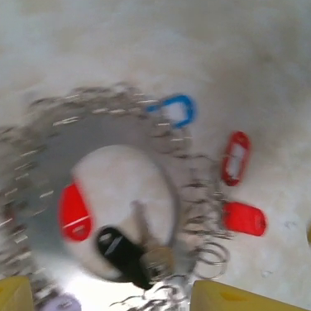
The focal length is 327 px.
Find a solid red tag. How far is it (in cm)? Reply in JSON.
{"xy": [242, 218], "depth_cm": 25.0}
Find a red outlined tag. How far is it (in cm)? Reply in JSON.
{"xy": [235, 156], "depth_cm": 26.1}
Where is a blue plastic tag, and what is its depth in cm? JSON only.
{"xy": [173, 107], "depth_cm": 24.2}
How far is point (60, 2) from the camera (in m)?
0.212
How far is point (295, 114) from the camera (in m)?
0.304
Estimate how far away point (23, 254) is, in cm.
18.2
